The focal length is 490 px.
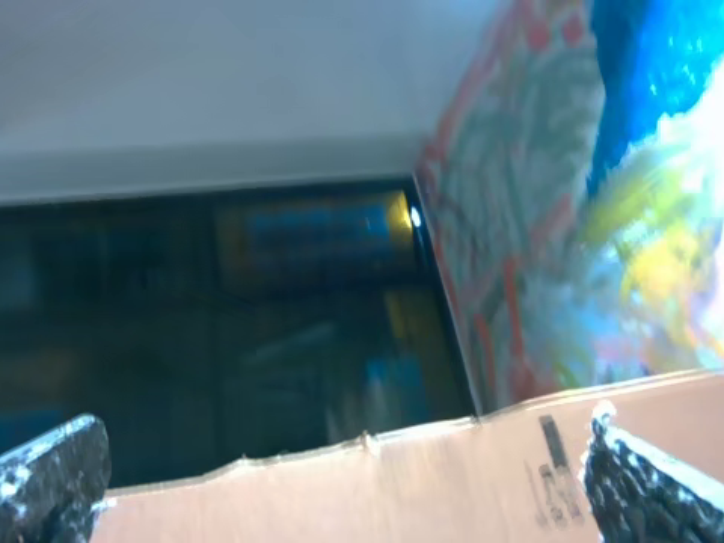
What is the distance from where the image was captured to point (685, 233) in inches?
45.78

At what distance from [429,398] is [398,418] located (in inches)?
7.13

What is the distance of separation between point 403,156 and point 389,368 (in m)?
1.152

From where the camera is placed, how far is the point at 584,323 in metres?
1.535

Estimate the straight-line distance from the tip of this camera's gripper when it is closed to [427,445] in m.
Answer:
0.560

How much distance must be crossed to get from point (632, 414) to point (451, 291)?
1808 mm

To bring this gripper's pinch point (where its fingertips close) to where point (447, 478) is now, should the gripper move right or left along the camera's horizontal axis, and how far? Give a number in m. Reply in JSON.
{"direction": "right", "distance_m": 0.108}

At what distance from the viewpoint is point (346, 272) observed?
262.4cm

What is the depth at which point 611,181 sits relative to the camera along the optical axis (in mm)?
1378

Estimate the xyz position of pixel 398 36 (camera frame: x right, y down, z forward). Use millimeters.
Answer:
(152, -965, 2014)

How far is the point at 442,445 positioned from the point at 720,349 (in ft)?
2.780

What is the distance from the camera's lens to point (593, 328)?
1.490 metres

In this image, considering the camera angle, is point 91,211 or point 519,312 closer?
point 519,312

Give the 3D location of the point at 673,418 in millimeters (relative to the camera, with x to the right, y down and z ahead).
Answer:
(430, 203, 677)

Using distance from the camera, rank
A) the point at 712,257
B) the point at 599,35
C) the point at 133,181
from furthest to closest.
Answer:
the point at 133,181 > the point at 599,35 > the point at 712,257

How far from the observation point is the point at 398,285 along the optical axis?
8.654ft

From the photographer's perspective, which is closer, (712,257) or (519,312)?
(712,257)

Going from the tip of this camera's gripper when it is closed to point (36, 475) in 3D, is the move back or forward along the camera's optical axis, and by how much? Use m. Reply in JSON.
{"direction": "back", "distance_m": 0.022}

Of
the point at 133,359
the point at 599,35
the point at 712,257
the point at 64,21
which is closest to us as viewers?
the point at 712,257

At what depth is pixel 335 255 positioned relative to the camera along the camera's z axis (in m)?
2.650

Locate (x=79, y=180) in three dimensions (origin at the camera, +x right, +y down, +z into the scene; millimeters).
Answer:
(-1417, -457, 2421)

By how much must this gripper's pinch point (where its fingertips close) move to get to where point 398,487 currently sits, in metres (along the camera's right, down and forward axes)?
(0.047, 0.228, 0.496)

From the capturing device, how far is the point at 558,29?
1544 millimetres

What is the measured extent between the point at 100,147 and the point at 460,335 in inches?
76.40

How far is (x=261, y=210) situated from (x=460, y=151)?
1.104m

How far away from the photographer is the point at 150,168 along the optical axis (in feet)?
8.039

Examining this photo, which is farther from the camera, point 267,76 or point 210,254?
point 210,254
